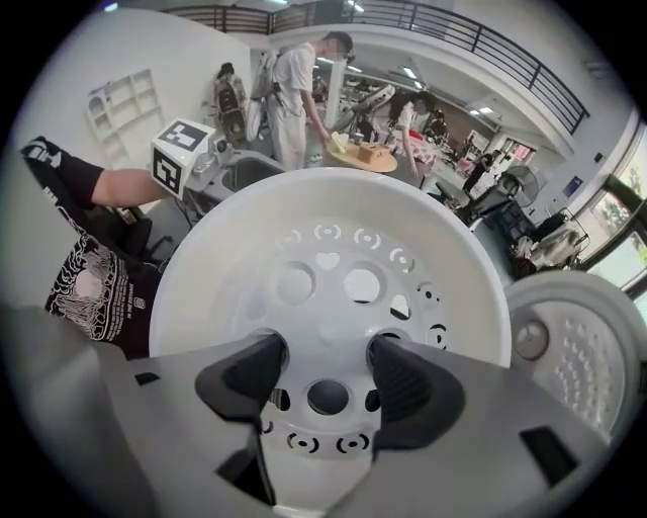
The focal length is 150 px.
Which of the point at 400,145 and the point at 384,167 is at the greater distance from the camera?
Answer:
point at 400,145
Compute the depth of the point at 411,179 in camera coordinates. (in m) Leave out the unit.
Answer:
2.71
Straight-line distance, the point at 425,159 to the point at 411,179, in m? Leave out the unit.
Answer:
1.04
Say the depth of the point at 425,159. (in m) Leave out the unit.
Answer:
1.75
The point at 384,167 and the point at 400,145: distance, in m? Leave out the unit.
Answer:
1.30
